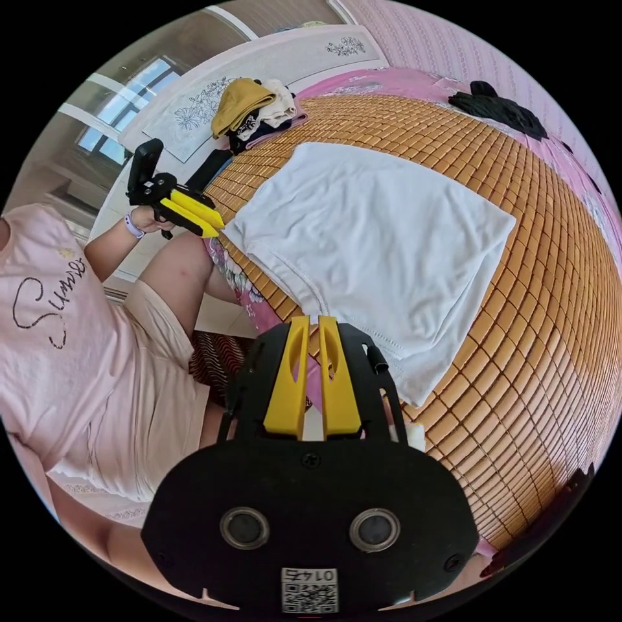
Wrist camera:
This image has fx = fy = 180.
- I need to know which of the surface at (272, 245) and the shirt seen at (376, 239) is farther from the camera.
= surface at (272, 245)
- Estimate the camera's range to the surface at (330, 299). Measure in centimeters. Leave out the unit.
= 24.0
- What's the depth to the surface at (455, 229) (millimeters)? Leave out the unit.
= 187
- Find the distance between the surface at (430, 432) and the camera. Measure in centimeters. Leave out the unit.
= 15.9
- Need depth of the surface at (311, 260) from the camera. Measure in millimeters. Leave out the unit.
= 262
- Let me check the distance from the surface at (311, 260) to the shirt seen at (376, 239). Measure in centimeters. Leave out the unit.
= 9.9
